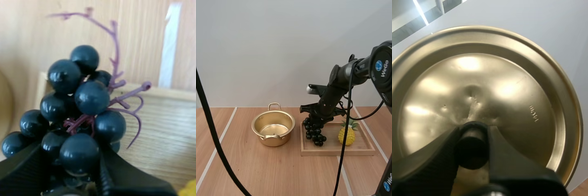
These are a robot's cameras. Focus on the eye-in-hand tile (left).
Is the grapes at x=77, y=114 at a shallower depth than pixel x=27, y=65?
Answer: Yep.
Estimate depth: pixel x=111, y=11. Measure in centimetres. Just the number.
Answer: 18.3
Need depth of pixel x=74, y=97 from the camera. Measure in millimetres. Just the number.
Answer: 101
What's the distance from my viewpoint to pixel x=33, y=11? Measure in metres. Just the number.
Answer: 0.198
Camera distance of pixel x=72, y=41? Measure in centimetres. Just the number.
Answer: 18.9
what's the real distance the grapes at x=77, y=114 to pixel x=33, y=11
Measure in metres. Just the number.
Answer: 0.169
